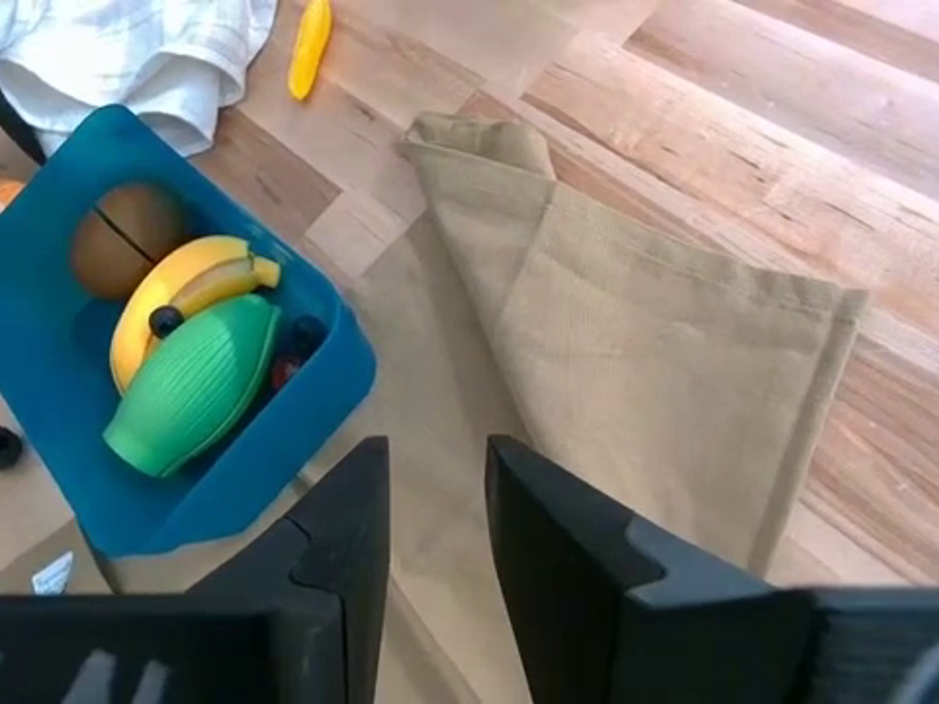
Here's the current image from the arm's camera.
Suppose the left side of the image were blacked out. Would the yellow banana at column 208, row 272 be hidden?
yes
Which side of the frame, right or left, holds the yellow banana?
left
